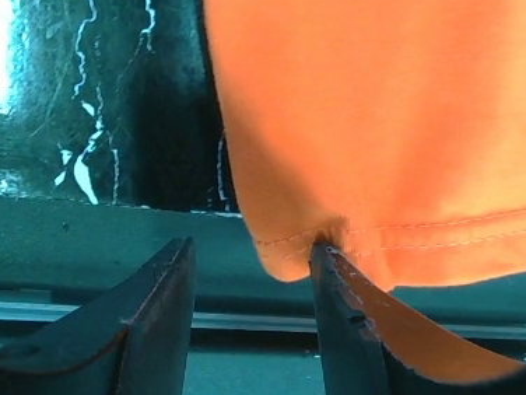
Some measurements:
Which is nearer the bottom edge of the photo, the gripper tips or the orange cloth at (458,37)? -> The gripper tips.
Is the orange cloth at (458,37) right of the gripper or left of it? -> Right.
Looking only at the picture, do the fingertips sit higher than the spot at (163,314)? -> Yes.
